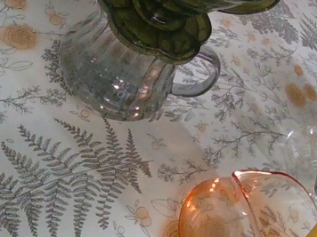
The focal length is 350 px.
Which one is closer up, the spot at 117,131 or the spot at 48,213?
spot at 48,213

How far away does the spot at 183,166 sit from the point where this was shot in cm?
33.9

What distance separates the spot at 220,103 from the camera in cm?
40.4

